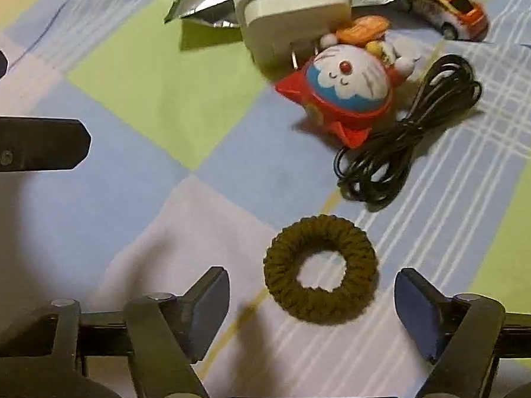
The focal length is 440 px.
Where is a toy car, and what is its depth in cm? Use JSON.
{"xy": [454, 7], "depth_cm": 25.3}
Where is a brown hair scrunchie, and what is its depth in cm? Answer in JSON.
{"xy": [318, 276], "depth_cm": 19.3}
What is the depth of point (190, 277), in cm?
19.7
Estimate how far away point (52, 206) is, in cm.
22.6
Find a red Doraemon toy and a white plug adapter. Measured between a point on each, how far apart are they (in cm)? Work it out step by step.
Red Doraemon toy: pixel (348, 92), depth ≈ 19.8 cm
White plug adapter: pixel (291, 10), depth ≈ 21.5 cm
Difference in the image plane ≈ 5.3 cm
Depth difference = 21.5 - 19.8 = 1.7 cm
Distance = sqrt(difference in the image plane^2 + depth difference^2) = sqrt(5.3^2 + 1.7^2) = 5.6 cm
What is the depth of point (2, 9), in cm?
90.6
